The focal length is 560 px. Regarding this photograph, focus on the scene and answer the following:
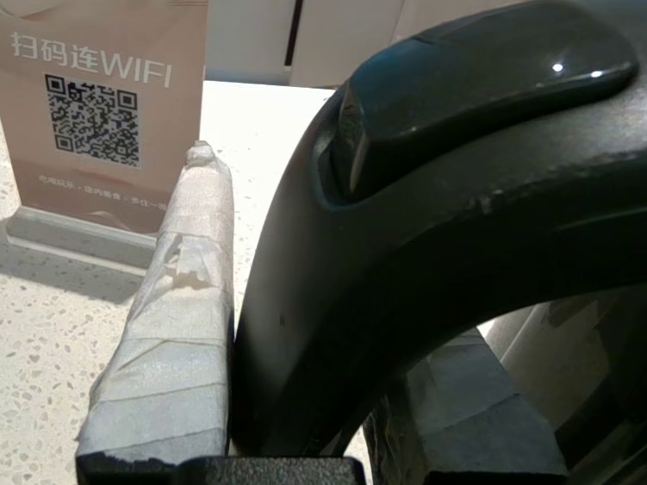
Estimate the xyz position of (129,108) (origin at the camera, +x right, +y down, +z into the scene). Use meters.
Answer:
(-0.092, -0.064, 0.250)

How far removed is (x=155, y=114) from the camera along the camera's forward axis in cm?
24.9

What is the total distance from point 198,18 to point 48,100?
0.286 ft

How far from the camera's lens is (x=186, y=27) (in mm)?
230

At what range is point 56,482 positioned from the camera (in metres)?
0.22

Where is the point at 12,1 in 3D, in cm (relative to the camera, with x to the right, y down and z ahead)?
(-13.7, -10.7, 22.0)

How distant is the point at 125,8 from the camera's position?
226mm

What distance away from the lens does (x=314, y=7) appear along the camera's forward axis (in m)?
1.58

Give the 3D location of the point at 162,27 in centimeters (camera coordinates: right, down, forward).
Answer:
(-7.0, -9.4, 23.0)

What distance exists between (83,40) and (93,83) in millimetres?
20

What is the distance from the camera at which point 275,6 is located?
154.8cm

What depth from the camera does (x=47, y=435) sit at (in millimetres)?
232

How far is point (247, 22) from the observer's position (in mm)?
1570

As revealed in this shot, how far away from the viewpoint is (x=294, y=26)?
5.305 feet
